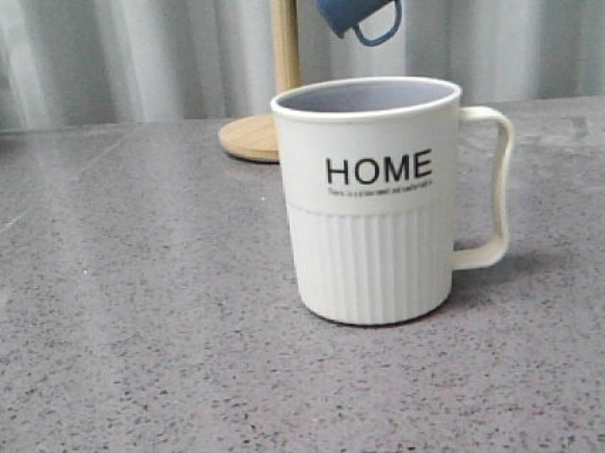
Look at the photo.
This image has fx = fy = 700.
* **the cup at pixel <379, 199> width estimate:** 10 centimetres
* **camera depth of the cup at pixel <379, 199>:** 29 centimetres
